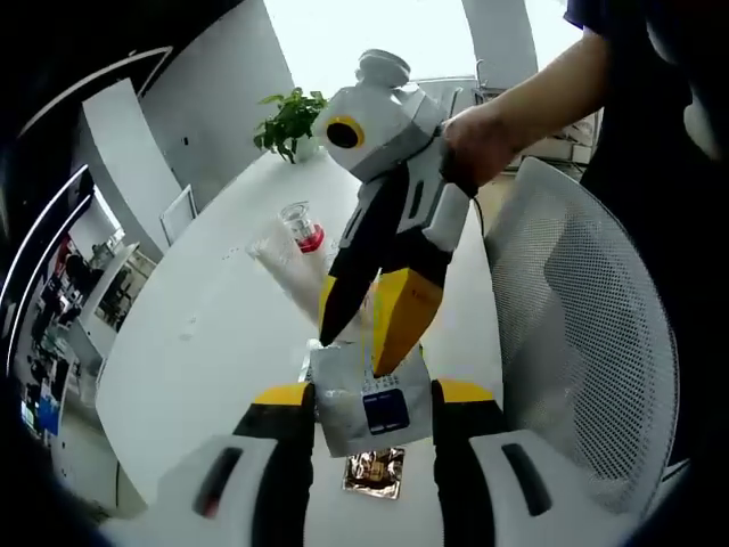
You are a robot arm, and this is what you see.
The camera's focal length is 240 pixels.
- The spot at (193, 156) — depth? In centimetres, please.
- About 227.1 centimetres
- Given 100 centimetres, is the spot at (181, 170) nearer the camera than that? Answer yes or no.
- No
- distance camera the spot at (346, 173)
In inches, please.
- About 28.1 inches
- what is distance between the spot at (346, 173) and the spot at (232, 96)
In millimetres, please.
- About 2443 millimetres
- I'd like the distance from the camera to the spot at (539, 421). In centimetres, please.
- About 16.8 centimetres
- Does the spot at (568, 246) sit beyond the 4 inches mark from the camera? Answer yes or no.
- Yes
